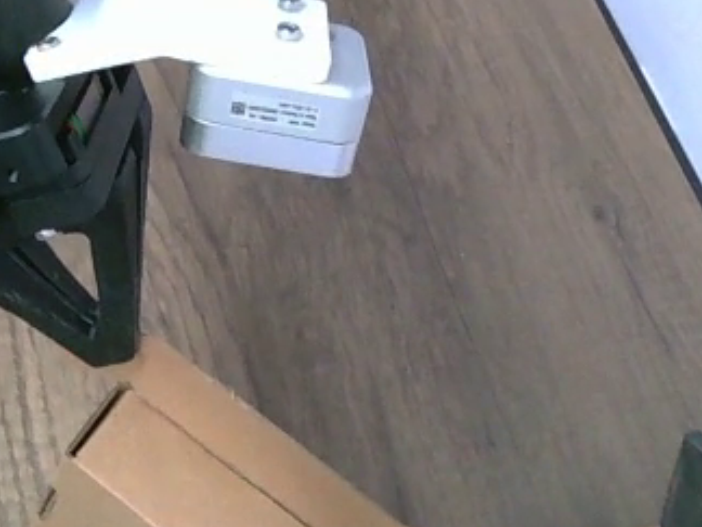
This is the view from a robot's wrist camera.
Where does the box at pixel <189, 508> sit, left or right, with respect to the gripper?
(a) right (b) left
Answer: (b)
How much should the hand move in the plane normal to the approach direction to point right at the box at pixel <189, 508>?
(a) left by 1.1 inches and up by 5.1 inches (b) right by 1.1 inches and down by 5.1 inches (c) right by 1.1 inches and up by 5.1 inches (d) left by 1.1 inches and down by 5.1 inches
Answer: (d)
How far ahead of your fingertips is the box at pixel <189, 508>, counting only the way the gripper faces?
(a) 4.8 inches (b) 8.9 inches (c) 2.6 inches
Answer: (a)
